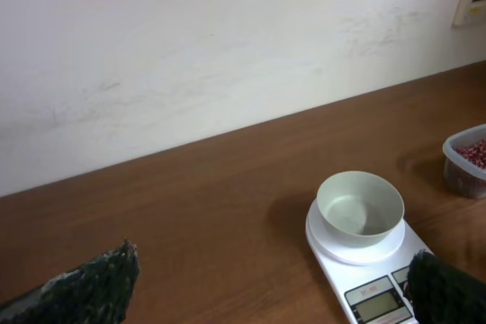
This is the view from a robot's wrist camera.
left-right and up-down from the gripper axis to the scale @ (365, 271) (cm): right: 12 / down: 24
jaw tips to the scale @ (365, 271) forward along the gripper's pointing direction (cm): 22
